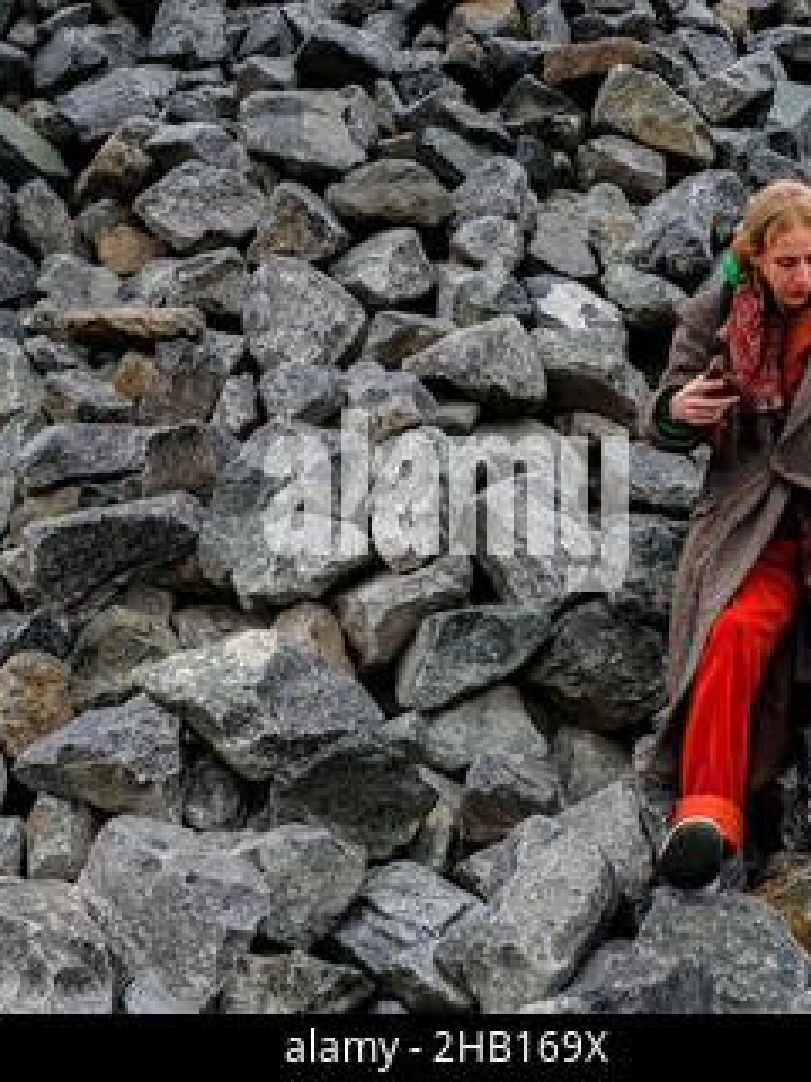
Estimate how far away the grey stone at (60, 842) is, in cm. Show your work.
Edge pixels: (60, 798), (61, 880)
Real size ≈ 28.8 cm
Size in pixels = √((61 − 60)² + (880 − 798)²) = 82 px
Focal length ≈ 1470 px
Distance = focal length × real size / size in pixels = 1470 × 28.8 / 82 = 516.3 cm
